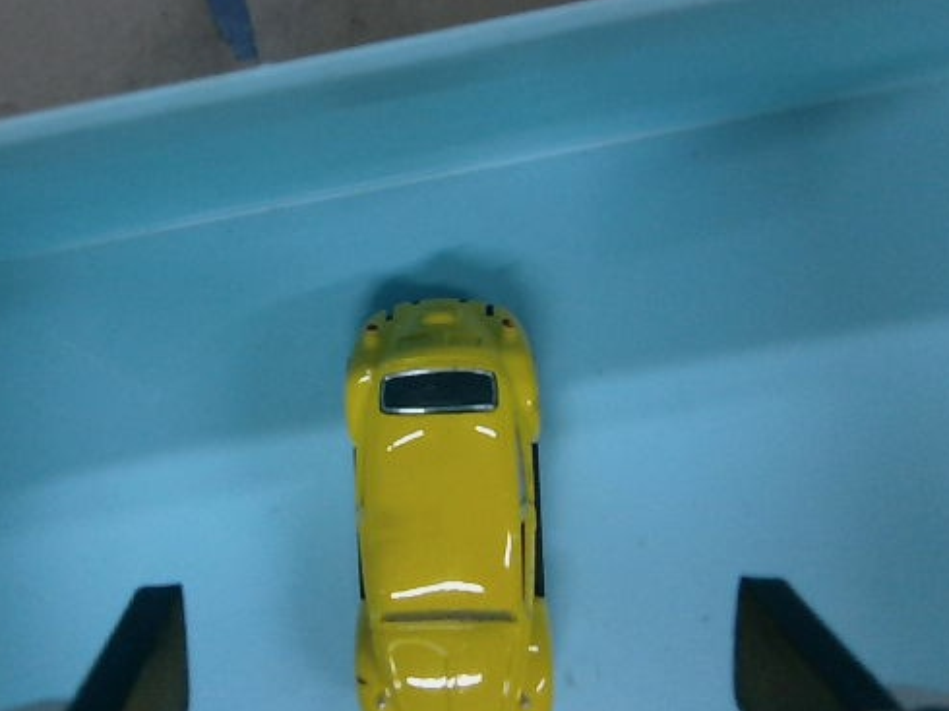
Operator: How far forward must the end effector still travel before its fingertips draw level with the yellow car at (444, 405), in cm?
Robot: Roughly 4 centimeters.
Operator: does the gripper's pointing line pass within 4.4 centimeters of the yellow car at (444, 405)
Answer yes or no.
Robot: Yes.
